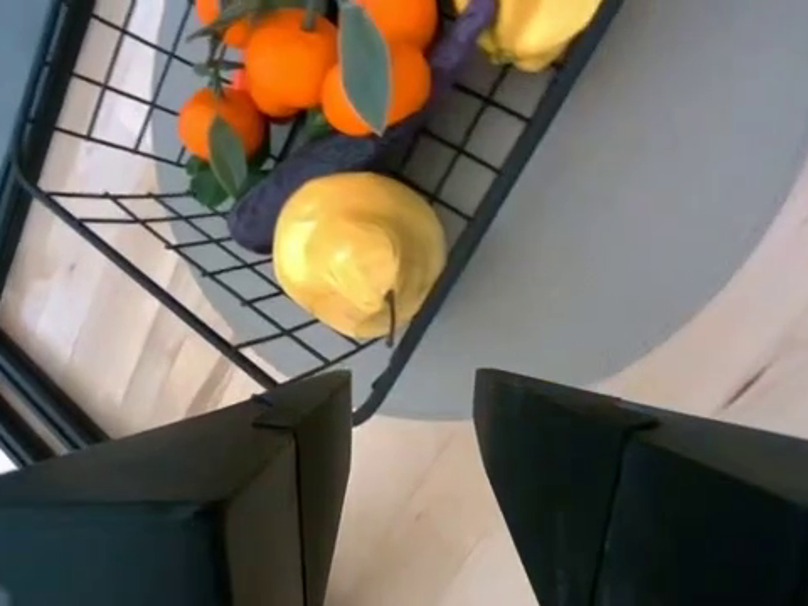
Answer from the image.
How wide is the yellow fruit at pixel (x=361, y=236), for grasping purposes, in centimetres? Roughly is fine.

Approximately 7 cm

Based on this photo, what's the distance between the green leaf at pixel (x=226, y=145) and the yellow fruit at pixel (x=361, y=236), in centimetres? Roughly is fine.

Approximately 11 cm

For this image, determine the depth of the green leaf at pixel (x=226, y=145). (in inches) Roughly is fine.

Approximately 11 in

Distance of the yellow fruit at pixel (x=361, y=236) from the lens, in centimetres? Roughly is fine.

Approximately 21 cm

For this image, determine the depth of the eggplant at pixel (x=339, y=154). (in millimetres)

Approximately 258 mm

